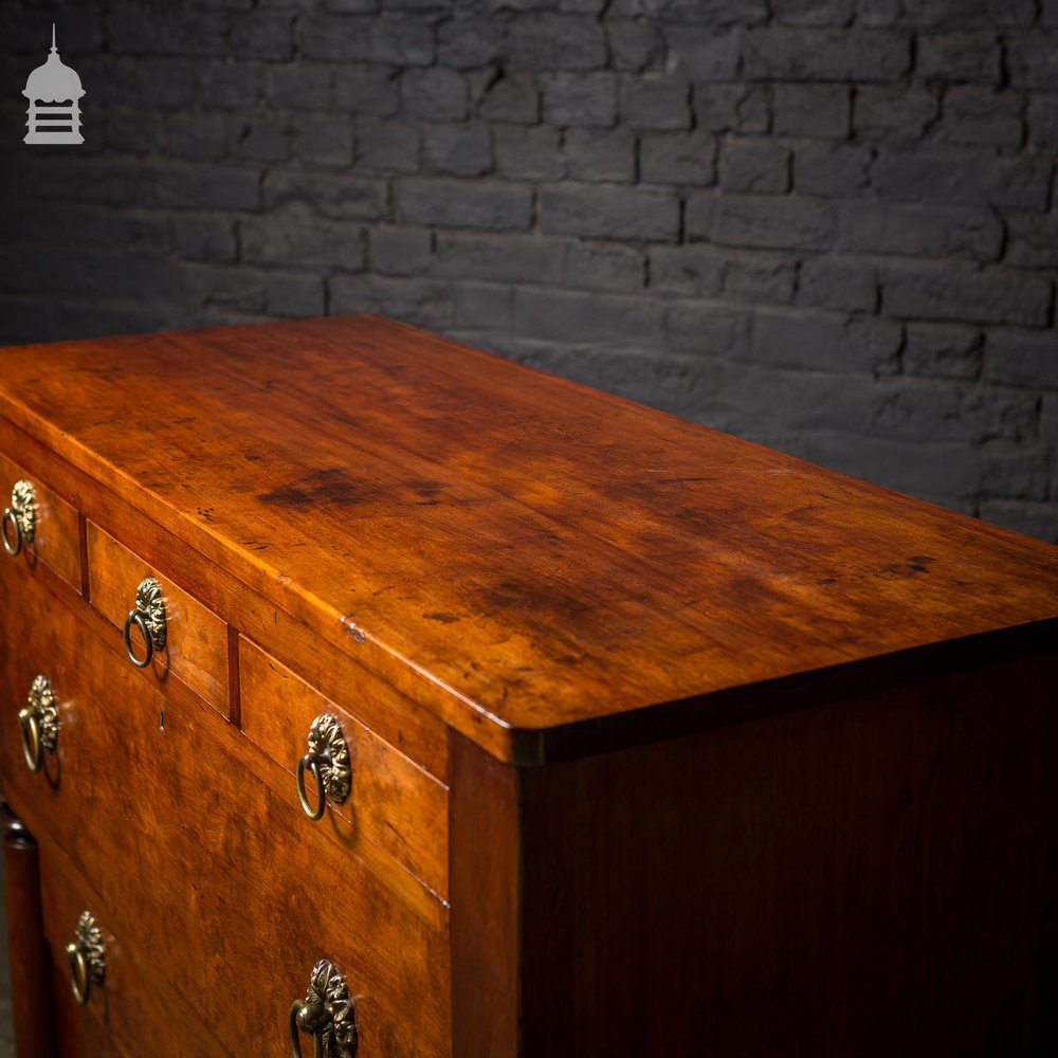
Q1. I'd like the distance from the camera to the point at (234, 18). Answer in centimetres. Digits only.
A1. 363.1

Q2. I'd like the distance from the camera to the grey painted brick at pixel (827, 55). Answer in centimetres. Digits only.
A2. 320.3

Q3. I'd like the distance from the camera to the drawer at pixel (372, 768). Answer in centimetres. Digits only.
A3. 177.7

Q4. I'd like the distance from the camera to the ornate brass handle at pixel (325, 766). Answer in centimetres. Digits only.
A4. 181.9

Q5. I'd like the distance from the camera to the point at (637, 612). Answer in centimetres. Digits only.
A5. 175.5

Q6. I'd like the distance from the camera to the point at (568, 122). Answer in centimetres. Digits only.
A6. 342.1

